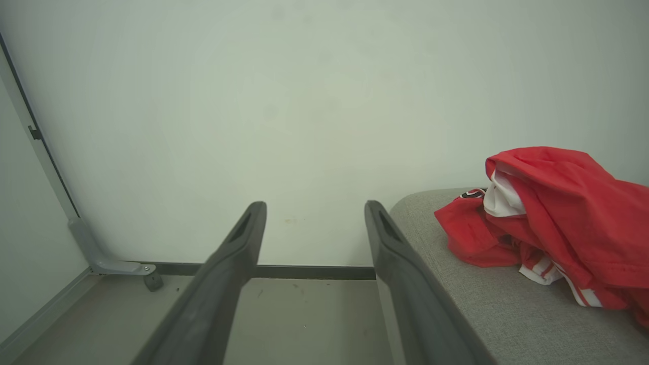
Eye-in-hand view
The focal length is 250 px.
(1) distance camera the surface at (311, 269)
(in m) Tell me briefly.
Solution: About 0.742 m from the camera.
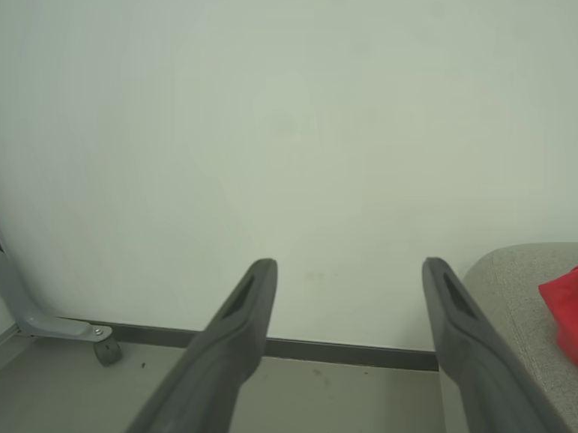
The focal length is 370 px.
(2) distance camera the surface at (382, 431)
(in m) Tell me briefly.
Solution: About 0.563 m from the camera.
